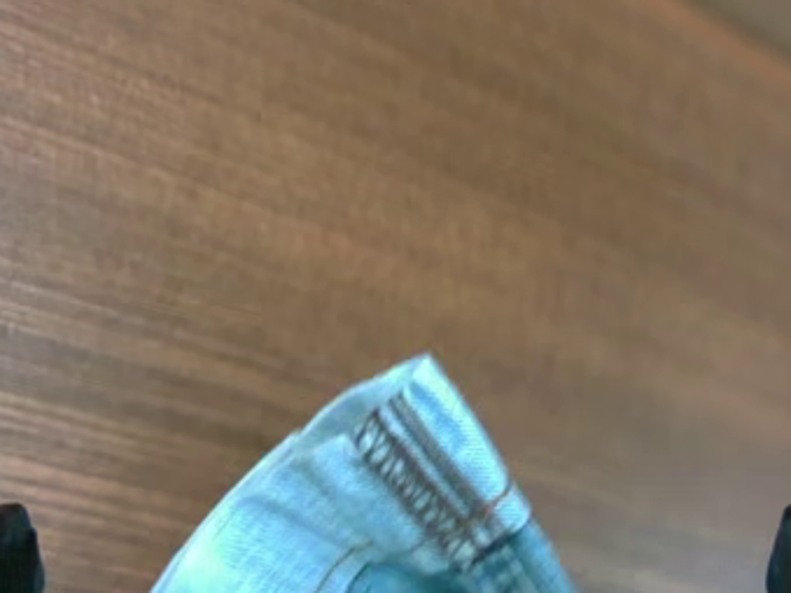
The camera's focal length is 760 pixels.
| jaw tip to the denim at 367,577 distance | 0.100m |
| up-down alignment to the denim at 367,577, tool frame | down 0.076m |
